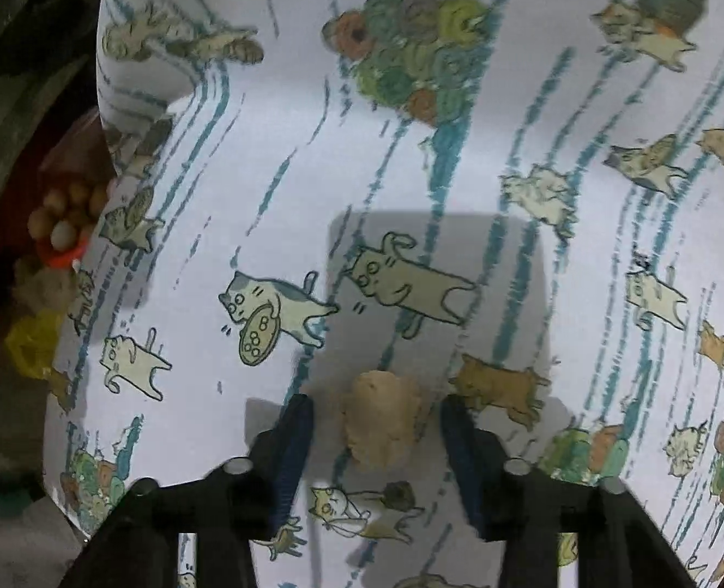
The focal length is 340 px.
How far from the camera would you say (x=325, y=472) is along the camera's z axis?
122mm

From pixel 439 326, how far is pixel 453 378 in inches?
0.86

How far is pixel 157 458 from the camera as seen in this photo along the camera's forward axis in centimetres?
12.7

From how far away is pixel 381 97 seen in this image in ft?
0.45

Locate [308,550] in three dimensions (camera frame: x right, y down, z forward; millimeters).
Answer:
(-25, 111, 113)

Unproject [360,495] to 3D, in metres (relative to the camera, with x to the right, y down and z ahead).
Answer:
(-0.001, 0.081, 0.119)

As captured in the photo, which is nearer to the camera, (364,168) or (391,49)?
(391,49)

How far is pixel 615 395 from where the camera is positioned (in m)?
0.12

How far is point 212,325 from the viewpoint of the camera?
140mm

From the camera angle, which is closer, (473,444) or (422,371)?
(473,444)

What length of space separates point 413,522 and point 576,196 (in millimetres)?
170

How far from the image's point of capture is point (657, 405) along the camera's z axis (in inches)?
4.46

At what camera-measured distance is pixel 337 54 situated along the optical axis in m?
0.12

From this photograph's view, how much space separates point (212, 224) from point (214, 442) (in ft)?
0.33

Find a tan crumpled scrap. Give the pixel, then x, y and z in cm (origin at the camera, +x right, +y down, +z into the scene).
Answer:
(384, 420), at (0.8, 4.5, 11.2)

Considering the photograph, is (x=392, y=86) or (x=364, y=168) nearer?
(x=392, y=86)

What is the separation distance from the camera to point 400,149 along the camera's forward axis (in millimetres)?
151

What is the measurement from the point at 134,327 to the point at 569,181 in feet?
0.76
